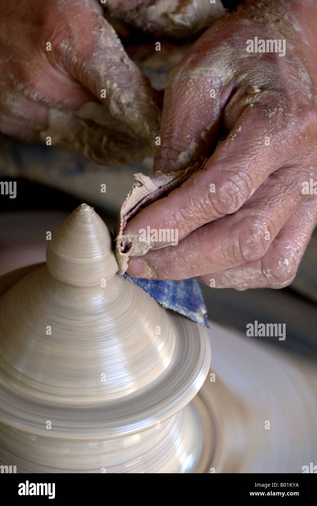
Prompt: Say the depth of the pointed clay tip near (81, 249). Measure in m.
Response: 0.311 metres from the camera.

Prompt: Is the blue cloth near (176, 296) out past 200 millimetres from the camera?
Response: yes

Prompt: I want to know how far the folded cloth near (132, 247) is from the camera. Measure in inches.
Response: The depth is 12.8 inches.

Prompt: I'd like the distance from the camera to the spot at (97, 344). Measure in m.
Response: The camera is 0.326 metres from the spot at (97, 344).

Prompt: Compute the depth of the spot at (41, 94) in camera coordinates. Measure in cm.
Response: Roughly 42.0 centimetres.

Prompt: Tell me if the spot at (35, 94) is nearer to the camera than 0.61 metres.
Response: yes

